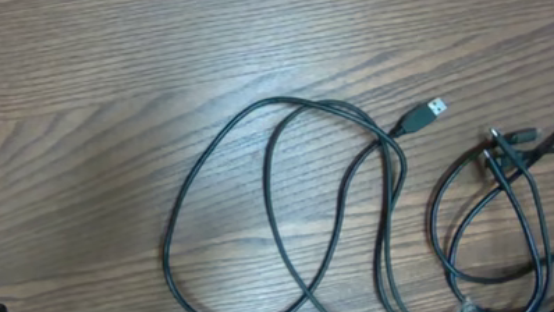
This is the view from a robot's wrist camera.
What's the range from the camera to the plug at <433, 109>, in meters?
0.380 meters
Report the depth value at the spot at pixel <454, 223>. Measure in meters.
0.392 meters
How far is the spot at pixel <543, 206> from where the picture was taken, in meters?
0.406 meters
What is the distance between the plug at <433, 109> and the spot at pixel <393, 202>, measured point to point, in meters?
0.083 meters
